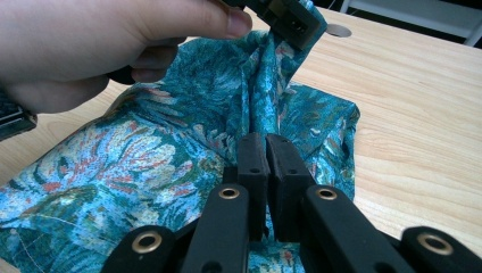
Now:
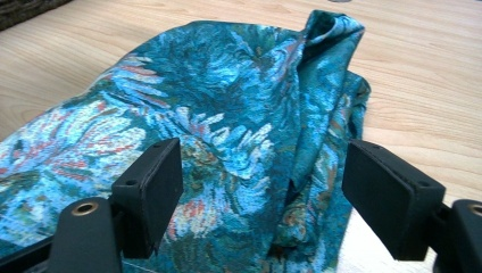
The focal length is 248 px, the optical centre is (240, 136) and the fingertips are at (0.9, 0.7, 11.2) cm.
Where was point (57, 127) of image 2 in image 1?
[96, 145]
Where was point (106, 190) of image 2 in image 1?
[147, 199]
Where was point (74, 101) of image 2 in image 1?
[104, 121]
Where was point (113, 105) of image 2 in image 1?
[143, 124]
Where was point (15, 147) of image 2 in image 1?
[60, 163]
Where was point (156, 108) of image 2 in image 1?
[177, 127]
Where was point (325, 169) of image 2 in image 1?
[325, 182]
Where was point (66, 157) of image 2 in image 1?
[115, 172]
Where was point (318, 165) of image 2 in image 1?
[319, 179]
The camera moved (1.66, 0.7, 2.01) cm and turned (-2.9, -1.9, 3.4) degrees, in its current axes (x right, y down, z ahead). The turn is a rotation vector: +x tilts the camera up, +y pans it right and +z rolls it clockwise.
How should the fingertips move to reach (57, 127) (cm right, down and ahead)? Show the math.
In image 1: (96, 145)
Lens distortion: small
Without the rotation = (96, 145) rotated by (2.9, 1.9, -3.4) degrees = (107, 141)
Disparity in x = 107 − 57 = 50 px
Pixels from centre = 107 − 240 = -133 px
Depth = (focal length × move right − pixels from centre × move ahead) ÷ disparity = (248 × 1.66 − (-133) × 2.01) ÷ 50 = (411.68 − (-267.33)) ÷ 50 = 679.01 ÷ 50 = 13.6 cm
Right of the camera ≈ -10.2 cm
Down from the camera ≈ -0.5 cm
Offset = (right, down, depth) − fingertips = (-10.2, -0.5, 13.6) − (0.9, 0.7, 11.2) = (-11.1, -1.2, 2.4) cm
Is that point where the fingertips would close? no
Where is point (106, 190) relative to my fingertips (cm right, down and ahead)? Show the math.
In image 1: (147, 199)
Lens distortion: small
Without the rotation = (147, 199) rotated by (2.9, 1.9, -3.4) degrees = (161, 190)
Disparity in x = 161 − 106 = 55 px
Pixels from centre = 161 − 240 = -79 px
Depth = (focal length × move right − pixels from centre × move ahead) ÷ disparity = (248 × 1.66 − (-79) × 2.01) ÷ 55 = (411.68 − (-158.79)) ÷ 55 = 570.47 ÷ 55 = 10.4 cm
Right of the camera = (x − centre x) × depth ÷ focal length = (106 − 240) × 10.4 ÷ 248 = -5.6 cm
Down from the camera = (y − centre y) × depth ÷ focal length = (190 − 136) × 10.4 ÷ 248 = 2.3 cm
Offset = (right, down, depth) − fingertips = (-5.6, 2.3, 10.4) − (0.9, 0.7, 11.2) = (-6.5, 1.6, -0.8) cm
Is that point where the fingertips would close? no
